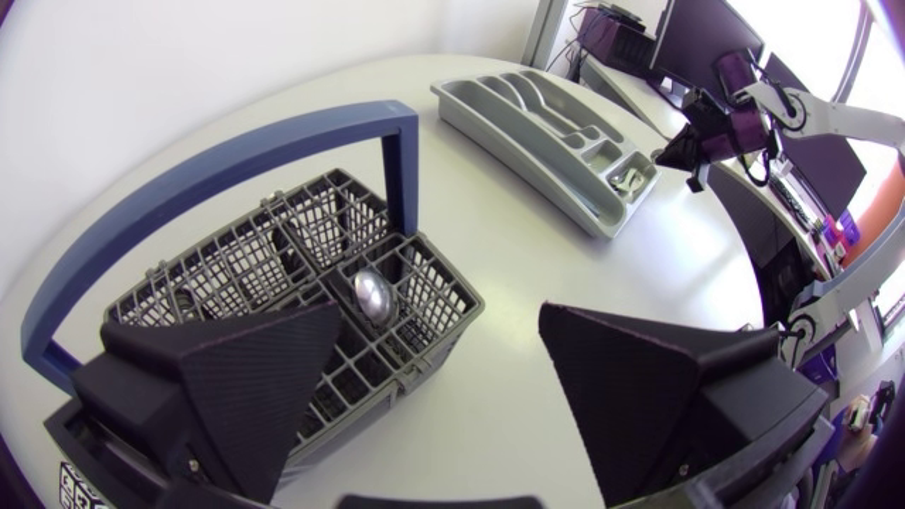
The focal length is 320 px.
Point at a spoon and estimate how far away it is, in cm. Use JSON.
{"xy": [372, 287], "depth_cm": 14.4}
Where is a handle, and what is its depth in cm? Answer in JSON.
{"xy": [325, 129], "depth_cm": 10.5}
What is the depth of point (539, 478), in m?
0.20
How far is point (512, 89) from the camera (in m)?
0.53
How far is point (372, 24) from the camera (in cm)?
60.2
